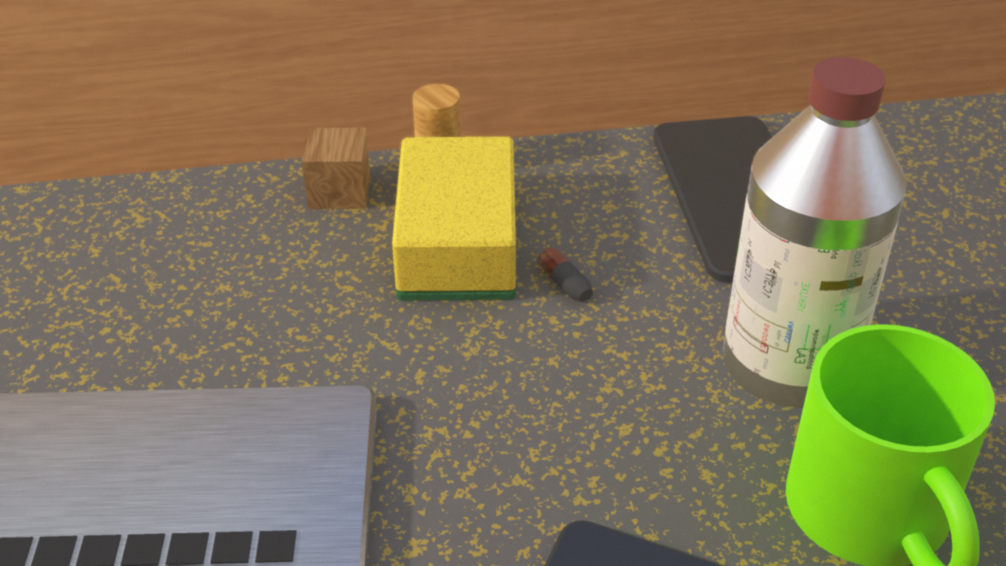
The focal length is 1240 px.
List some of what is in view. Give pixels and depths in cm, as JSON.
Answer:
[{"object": "sponge", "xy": [455, 220], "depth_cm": 65.7}, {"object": "mug", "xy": [879, 479], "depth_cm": 50.2}]

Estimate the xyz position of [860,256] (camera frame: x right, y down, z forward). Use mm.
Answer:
(158, -12, 547)

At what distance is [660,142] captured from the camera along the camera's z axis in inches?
30.19

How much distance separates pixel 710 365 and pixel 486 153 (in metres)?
0.179

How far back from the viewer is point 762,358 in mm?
597

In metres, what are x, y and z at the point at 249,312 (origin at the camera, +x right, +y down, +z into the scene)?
(-0.136, 0.016, 0.663)

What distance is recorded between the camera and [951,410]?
1.788ft

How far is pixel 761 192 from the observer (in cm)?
54.9

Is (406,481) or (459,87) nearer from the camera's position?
(406,481)

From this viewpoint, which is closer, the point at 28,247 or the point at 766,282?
the point at 766,282

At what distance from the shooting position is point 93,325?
65.5 centimetres

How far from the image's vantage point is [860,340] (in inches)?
21.37

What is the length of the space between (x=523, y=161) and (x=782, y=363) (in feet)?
0.789

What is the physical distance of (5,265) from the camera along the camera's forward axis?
692 mm

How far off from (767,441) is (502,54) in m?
0.632

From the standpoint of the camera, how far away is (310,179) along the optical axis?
2.348 ft

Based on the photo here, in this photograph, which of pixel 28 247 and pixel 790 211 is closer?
pixel 790 211

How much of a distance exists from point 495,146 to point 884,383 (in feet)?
0.858
